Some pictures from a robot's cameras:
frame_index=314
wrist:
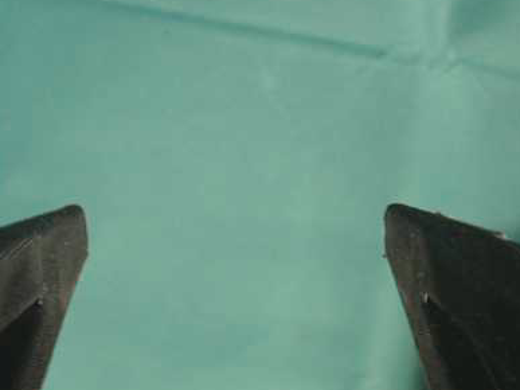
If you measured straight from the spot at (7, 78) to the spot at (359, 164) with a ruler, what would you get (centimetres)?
15.7 cm
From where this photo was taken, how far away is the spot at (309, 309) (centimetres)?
40.8 cm
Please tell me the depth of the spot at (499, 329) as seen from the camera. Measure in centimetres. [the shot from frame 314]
11.4 cm
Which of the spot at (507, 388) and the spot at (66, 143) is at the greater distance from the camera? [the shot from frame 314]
the spot at (66, 143)
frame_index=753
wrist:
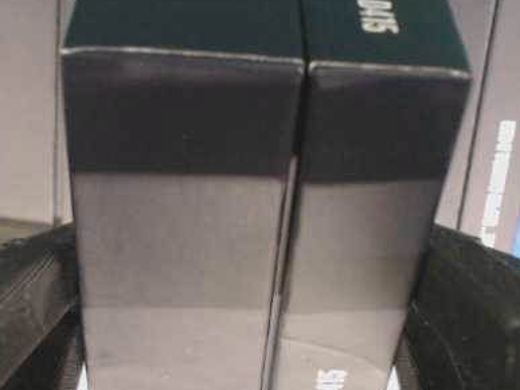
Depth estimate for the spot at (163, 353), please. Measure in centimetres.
13.8 cm
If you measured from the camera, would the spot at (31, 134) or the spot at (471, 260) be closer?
the spot at (471, 260)
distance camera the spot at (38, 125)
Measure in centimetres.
31.5 cm
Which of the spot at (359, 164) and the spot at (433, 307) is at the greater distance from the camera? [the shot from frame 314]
the spot at (359, 164)
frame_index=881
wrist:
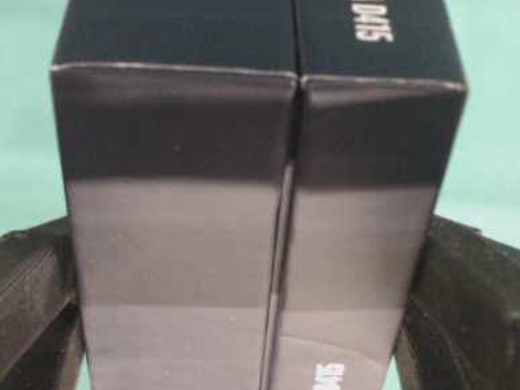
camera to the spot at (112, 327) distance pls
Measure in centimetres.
13.4 cm
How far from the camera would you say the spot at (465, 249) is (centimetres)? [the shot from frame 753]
12.4 cm
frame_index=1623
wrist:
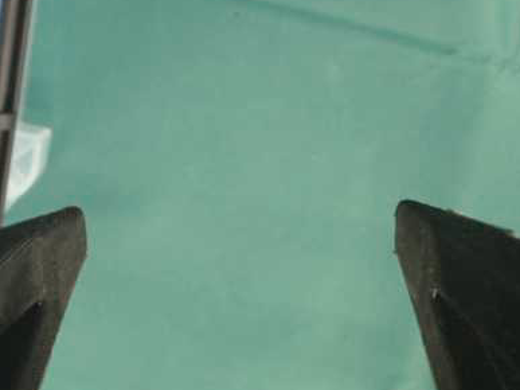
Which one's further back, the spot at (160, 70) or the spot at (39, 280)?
the spot at (160, 70)
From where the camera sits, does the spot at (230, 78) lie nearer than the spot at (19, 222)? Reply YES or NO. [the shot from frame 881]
YES
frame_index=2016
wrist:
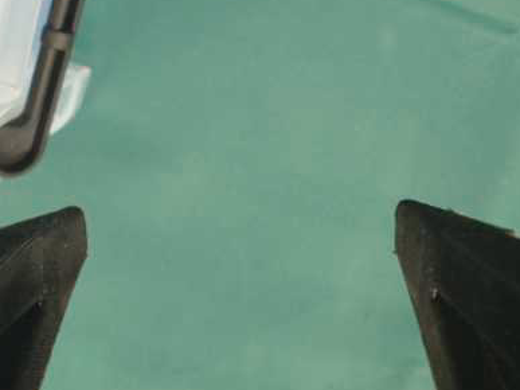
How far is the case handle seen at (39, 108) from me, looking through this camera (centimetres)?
27.7 cm
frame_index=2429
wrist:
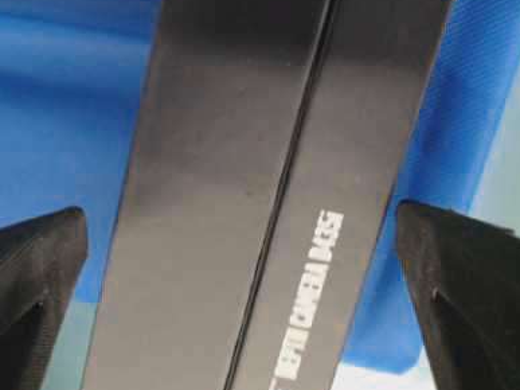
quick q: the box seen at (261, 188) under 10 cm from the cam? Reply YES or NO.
NO
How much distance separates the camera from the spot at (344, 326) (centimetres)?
17.9 cm
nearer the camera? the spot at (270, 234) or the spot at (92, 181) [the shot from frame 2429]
the spot at (270, 234)
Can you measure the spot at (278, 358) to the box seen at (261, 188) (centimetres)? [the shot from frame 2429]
3.7 cm
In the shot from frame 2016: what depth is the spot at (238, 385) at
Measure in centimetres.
41.5 cm
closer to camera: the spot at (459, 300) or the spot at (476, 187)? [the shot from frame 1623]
the spot at (459, 300)
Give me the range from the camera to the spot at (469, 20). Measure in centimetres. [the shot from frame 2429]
24.6 cm
